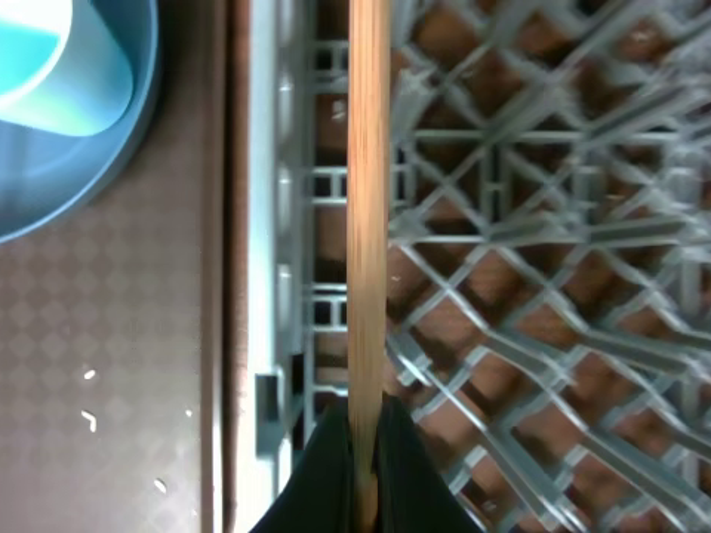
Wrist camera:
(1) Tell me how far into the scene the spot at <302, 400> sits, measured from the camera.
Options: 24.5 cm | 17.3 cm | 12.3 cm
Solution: 24.5 cm
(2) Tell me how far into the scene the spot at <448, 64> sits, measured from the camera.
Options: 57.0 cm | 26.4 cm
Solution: 26.4 cm
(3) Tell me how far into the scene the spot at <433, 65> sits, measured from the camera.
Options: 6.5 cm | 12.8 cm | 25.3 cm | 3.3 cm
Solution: 25.3 cm
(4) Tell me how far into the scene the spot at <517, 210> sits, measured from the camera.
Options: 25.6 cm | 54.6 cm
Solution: 25.6 cm
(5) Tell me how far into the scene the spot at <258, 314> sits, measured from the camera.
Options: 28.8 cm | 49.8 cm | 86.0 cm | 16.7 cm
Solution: 16.7 cm
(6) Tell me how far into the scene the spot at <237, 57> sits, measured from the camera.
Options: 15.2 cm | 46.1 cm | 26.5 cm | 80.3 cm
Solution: 26.5 cm
